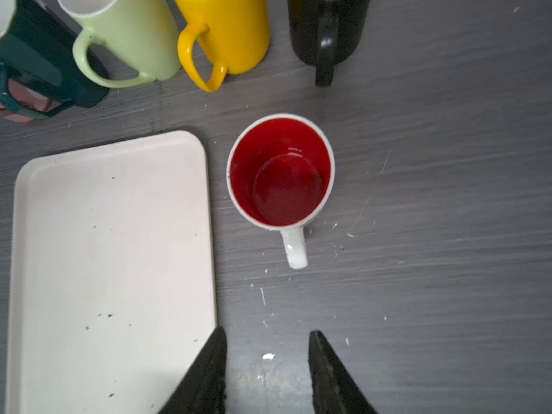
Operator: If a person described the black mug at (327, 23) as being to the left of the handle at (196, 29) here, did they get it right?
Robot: no
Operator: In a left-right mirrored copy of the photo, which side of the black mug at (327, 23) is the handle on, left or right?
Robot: right
